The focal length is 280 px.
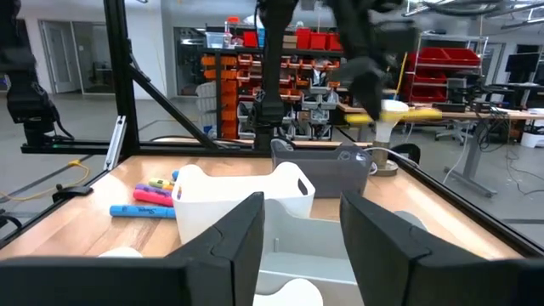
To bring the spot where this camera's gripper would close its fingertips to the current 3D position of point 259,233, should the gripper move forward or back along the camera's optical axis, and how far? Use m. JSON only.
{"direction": "back", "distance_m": 0.020}

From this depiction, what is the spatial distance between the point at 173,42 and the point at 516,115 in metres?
4.709

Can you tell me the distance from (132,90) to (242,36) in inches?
79.10

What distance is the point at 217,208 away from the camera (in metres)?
0.362

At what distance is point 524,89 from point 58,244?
4.703 metres

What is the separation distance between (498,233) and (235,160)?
0.563 metres

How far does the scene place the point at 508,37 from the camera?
4393 millimetres

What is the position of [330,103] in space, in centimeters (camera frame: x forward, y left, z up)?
(219.8, -45.6, 41.4)

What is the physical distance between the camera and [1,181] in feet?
7.870

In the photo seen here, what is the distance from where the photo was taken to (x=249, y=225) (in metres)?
0.075

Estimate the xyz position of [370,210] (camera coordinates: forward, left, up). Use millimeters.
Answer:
(85, -30, -17)

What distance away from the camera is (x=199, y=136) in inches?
29.57

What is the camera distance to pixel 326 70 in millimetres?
2155

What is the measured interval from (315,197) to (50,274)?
1.745 ft

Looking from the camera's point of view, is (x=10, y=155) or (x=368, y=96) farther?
(x=10, y=155)

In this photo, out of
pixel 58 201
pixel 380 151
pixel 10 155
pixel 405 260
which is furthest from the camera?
pixel 10 155

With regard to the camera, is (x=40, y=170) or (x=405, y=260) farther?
(x=40, y=170)

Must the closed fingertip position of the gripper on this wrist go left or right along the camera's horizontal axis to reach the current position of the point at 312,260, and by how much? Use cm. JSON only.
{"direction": "right", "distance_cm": 4.4}

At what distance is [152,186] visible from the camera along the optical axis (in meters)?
0.555

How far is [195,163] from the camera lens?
0.705 metres

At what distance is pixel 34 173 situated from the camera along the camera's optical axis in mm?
2581

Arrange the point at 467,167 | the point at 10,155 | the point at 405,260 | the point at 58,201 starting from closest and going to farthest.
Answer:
the point at 405,260
the point at 58,201
the point at 467,167
the point at 10,155

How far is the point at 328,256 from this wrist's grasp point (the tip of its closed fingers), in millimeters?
309

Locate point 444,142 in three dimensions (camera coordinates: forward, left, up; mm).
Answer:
(3909, -2456, 184)

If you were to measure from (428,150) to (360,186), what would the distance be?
348.6 centimetres

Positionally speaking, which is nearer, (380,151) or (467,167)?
(380,151)

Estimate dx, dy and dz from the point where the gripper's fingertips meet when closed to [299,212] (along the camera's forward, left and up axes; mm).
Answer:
(280, -27, -63)
